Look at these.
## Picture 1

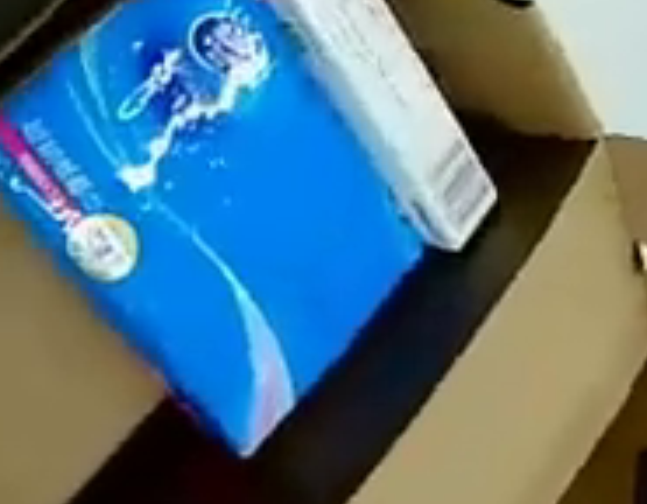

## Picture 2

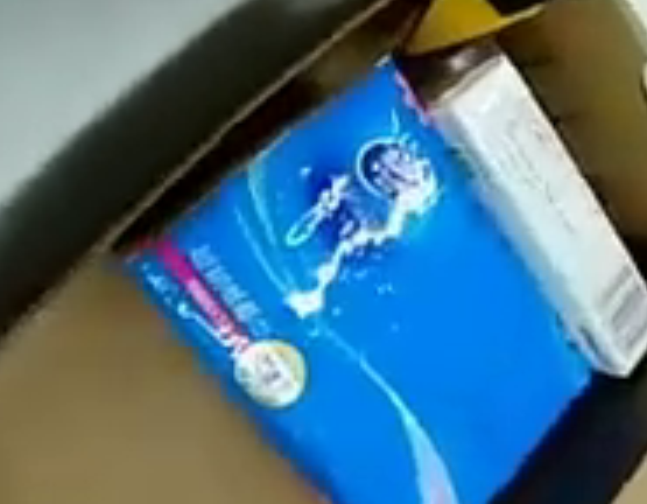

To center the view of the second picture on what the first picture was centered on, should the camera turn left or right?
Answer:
right
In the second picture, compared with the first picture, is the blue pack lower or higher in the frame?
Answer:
lower
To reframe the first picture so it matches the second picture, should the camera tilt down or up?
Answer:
up
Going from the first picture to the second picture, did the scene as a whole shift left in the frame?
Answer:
no
